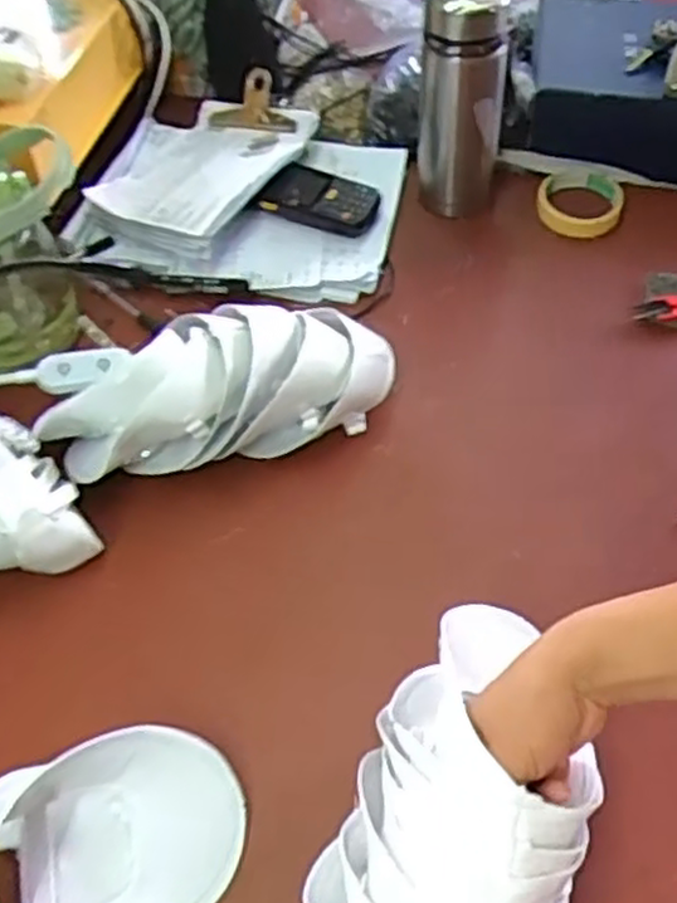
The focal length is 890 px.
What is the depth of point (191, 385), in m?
0.676
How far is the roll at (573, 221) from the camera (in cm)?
95.7
